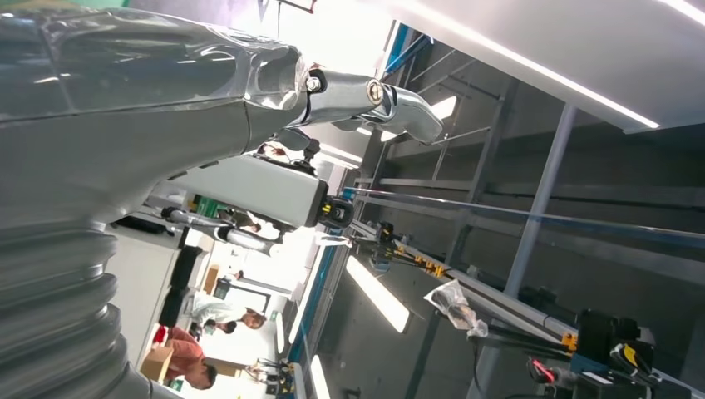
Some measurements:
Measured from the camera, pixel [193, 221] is 1.57 m away.
